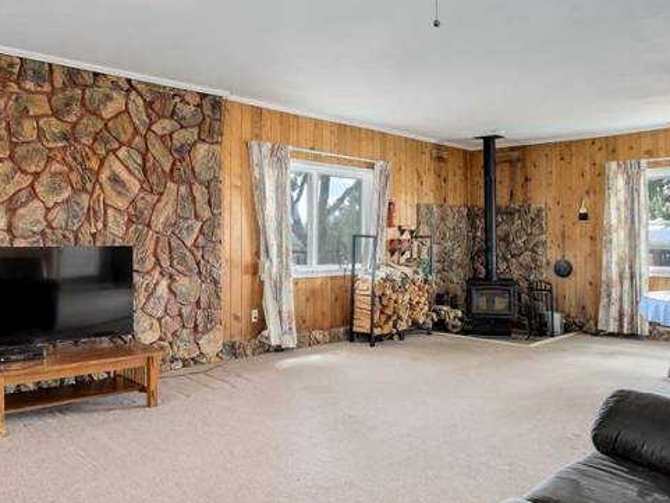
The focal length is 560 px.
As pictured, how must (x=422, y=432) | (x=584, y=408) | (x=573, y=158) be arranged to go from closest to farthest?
(x=422, y=432)
(x=584, y=408)
(x=573, y=158)

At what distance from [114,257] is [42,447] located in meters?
1.47

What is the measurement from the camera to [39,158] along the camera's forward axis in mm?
4009

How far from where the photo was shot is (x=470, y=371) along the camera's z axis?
5275 millimetres

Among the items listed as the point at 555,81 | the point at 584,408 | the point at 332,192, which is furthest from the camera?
the point at 332,192

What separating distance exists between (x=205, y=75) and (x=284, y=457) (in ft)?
10.4

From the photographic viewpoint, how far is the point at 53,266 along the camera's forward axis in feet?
12.1

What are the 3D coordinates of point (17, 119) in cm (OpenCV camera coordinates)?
(-239, -99, 390)

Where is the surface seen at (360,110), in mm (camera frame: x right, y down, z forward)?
(245, -1522, 6053)

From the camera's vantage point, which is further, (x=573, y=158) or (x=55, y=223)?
(x=573, y=158)

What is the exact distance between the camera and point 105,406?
12.6ft

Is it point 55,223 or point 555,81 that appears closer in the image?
point 55,223

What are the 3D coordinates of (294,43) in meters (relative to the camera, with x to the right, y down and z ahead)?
(-0.30, -1.48, 3.93)

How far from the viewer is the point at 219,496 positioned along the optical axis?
2.56m

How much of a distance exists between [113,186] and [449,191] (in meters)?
5.19

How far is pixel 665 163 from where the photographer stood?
7.20 meters

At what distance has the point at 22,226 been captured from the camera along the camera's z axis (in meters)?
3.94

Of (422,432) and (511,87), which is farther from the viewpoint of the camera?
(511,87)

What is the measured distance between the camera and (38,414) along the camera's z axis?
360 cm

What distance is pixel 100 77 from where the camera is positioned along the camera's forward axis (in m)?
4.35

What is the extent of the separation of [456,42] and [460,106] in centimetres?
196

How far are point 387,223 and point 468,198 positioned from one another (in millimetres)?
2142

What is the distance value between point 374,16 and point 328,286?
3.54m
